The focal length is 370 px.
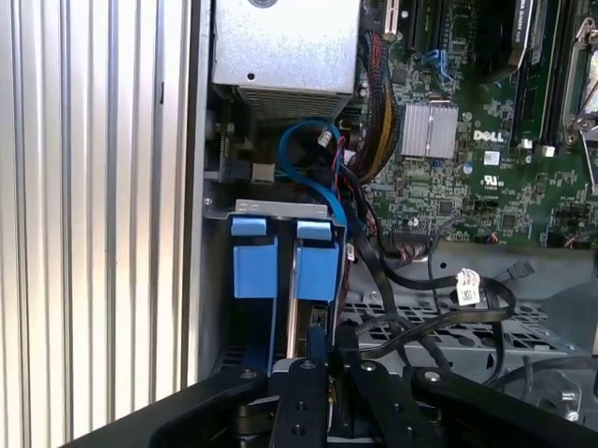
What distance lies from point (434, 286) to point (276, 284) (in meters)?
0.19

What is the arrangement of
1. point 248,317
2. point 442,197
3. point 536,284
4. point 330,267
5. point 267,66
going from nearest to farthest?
point 267,66 < point 330,267 < point 248,317 < point 442,197 < point 536,284

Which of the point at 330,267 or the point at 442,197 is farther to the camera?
the point at 442,197

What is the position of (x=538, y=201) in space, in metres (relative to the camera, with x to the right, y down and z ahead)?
(0.209, -0.024, 0.320)

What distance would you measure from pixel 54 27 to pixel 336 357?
354 mm

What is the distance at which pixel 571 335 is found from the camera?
270mm

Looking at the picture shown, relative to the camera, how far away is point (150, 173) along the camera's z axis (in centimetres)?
32.6

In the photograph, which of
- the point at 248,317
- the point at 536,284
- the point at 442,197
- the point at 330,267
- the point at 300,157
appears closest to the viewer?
the point at 330,267

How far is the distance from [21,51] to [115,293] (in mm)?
222

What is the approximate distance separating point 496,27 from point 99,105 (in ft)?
1.04

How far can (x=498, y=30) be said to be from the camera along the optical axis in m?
0.25

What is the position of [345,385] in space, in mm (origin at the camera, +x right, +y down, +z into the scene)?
(15, 51, 120)

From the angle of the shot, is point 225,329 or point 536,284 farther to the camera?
point 536,284

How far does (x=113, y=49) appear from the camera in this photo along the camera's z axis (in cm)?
31.2

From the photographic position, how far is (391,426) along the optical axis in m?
0.08

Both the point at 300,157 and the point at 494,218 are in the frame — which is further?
the point at 494,218

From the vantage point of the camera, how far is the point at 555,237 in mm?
324

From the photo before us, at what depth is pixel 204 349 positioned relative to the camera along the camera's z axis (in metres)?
0.21

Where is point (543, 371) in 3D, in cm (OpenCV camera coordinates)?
(14.4, 8.4, 21.5)

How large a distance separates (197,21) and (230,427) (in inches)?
6.03

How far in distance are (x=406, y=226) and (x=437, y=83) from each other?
0.396 ft

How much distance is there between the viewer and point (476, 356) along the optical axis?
251mm

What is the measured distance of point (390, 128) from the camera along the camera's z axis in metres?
0.23
